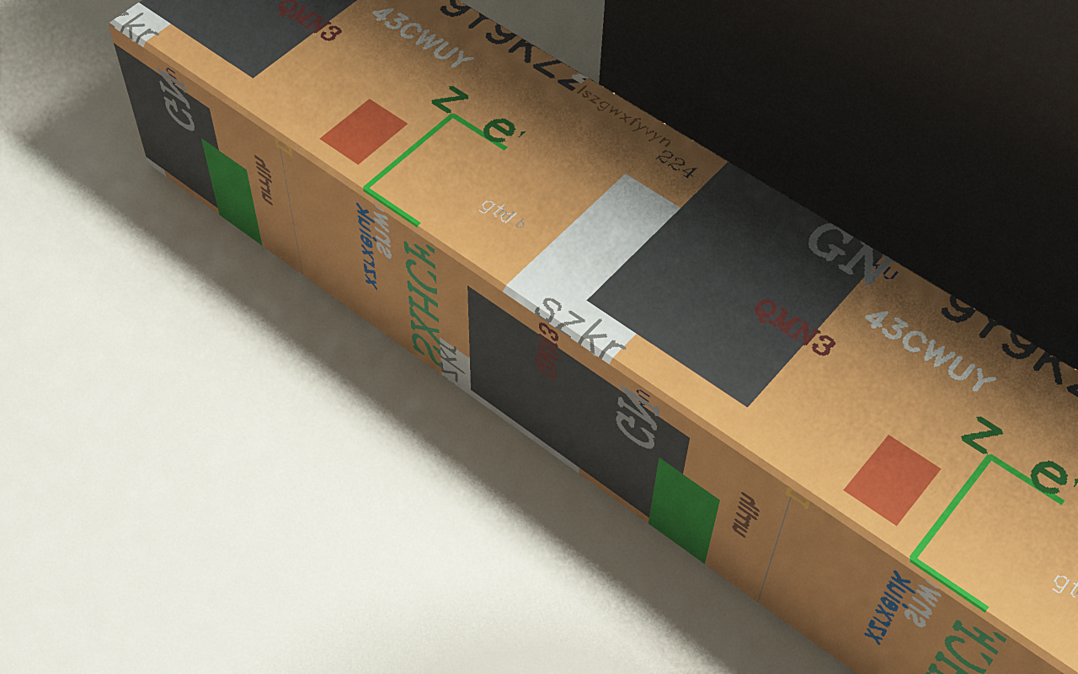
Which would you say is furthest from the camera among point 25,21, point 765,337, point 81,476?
point 25,21

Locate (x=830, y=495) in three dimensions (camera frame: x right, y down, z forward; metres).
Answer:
(0.039, 0.021, 0.203)

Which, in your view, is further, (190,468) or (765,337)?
(190,468)

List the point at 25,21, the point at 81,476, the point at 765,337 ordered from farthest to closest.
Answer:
the point at 25,21, the point at 81,476, the point at 765,337

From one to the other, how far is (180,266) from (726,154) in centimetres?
9.9

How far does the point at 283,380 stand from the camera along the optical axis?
0.256m

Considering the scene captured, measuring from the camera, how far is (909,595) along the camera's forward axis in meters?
0.203

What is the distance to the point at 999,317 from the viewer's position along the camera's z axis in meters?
0.253

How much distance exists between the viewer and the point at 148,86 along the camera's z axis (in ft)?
0.853

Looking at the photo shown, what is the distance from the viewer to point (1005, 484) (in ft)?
0.673

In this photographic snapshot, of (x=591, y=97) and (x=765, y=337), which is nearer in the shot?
(x=765, y=337)

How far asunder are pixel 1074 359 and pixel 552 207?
91 millimetres

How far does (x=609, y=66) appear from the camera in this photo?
272 millimetres

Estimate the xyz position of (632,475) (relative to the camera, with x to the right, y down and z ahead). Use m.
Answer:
(0.014, 0.021, 0.234)

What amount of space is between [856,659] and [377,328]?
0.097 metres

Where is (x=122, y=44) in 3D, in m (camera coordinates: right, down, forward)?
(-0.071, -0.050, 0.256)

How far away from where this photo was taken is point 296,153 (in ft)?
0.784

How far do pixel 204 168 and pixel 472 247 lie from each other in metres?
0.066

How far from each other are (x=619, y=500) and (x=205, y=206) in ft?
0.317

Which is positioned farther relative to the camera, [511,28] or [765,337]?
[511,28]

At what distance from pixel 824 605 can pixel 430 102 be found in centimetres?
10.0

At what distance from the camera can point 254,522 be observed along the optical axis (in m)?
0.241

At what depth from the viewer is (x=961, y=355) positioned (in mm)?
217
